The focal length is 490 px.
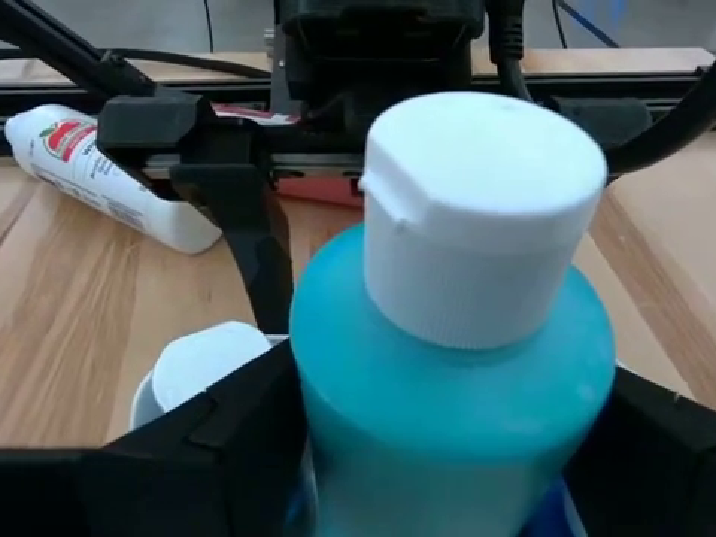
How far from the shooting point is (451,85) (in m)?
0.161

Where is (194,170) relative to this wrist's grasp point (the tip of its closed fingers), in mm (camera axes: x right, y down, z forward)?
(-67, -50, 46)

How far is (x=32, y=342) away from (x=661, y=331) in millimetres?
317

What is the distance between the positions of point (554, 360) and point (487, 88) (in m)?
0.384

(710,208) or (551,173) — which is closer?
(551,173)

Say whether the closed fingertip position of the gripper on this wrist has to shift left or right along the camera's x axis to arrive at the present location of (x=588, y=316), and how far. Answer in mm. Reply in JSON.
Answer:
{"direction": "right", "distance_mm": 20}

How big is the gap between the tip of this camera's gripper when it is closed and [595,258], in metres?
0.216

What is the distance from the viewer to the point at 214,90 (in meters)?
0.387

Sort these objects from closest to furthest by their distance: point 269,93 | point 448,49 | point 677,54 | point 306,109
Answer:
point 448,49 < point 306,109 < point 269,93 < point 677,54

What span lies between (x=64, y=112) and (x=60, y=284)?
11.0 centimetres

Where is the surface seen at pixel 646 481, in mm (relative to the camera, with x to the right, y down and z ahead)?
(41, 30, 65)

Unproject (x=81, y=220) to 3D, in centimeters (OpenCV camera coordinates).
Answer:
(-17.0, -3.0, 30.4)

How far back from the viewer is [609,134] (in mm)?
143

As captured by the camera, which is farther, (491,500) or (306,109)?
(306,109)

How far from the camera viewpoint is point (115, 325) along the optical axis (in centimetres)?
24.6

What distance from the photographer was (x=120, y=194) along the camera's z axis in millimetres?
265

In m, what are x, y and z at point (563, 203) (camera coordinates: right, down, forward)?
(0.022, -0.007, 0.051)

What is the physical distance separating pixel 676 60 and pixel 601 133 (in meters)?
0.463

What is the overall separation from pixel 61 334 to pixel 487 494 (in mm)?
241

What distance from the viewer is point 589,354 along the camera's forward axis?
0.224 ft

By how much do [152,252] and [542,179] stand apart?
10.60 inches

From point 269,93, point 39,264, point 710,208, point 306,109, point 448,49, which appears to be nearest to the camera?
point 448,49

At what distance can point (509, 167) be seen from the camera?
0.180ft

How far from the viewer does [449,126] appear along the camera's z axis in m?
0.062

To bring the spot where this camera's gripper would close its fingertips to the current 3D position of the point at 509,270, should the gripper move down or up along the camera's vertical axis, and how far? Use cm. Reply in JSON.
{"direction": "up", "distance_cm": 1.9}

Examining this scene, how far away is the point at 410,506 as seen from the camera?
0.070 metres

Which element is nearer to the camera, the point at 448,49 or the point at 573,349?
the point at 573,349
